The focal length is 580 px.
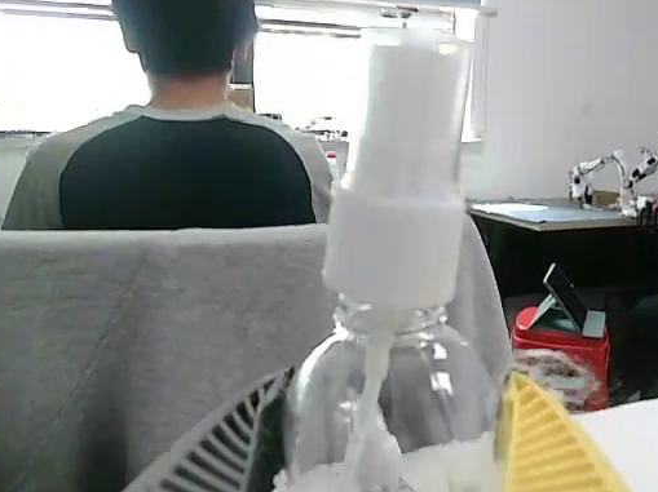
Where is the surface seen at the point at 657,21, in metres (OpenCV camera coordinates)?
(1.710, -1.172, 3.006)

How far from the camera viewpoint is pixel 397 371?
0.100 metres

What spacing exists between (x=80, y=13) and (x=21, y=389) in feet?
8.476

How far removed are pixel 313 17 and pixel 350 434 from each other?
295.2 centimetres

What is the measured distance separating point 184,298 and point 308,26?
2.678 metres

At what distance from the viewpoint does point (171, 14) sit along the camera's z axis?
821 millimetres

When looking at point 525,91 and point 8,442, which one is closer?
point 8,442

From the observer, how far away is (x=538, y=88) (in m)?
3.013

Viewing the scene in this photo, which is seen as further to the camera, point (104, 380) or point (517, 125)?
point (517, 125)

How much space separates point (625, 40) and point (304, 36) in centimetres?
166.8

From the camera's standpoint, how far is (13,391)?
442 millimetres

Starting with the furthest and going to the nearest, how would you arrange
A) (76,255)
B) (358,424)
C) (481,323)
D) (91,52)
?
(91,52) > (481,323) > (76,255) > (358,424)

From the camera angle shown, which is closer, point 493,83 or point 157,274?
point 157,274

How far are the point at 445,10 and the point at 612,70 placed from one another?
3.169ft

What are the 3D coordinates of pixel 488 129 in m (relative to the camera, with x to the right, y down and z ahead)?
(0.826, -0.604, 3.018)

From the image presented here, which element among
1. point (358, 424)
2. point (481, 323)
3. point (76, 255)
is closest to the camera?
point (358, 424)

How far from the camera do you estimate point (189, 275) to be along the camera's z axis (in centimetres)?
43.0

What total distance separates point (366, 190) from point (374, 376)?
33 millimetres

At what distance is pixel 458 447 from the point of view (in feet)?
0.333

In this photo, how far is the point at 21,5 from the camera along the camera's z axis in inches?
101.11

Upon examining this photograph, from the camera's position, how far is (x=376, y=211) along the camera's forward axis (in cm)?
9.3

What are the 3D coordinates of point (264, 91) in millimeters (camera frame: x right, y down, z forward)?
(-316, -762, 2920)

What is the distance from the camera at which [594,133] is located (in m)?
3.075
